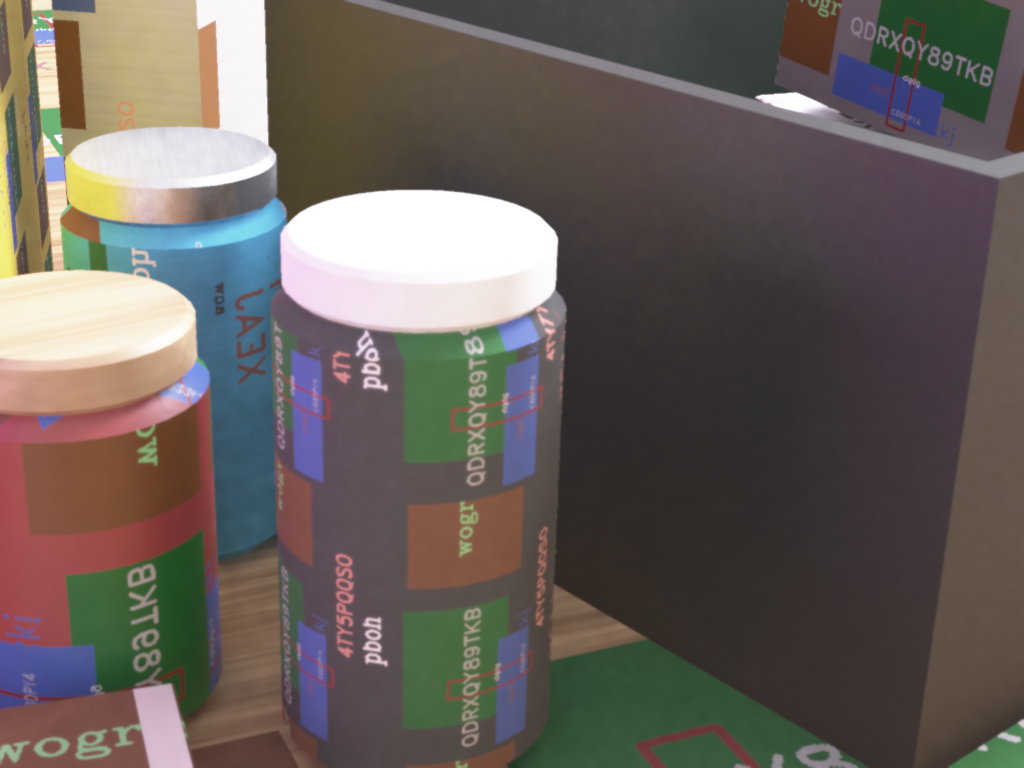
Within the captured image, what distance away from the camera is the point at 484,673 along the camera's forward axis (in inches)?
17.27

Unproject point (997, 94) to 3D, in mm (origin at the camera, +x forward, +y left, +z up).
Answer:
(598, -169, 101)

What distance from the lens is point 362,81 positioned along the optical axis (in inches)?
22.36

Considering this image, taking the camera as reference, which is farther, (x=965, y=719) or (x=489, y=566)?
(x=965, y=719)

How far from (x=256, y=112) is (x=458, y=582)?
340 mm

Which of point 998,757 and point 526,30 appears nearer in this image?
point 998,757

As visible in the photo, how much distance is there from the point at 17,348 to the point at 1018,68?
35.3 centimetres

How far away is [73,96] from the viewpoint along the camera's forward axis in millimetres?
655

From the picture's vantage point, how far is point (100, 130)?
65.9 cm

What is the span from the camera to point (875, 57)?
63.3 centimetres

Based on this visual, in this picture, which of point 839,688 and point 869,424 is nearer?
point 869,424

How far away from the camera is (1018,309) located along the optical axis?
1.367ft

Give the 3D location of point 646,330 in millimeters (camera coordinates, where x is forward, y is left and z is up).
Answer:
(493, -39, 15)

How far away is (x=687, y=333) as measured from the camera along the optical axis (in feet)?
1.578

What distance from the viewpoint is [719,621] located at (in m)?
0.500

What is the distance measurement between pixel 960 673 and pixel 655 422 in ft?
0.363

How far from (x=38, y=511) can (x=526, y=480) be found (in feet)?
0.400
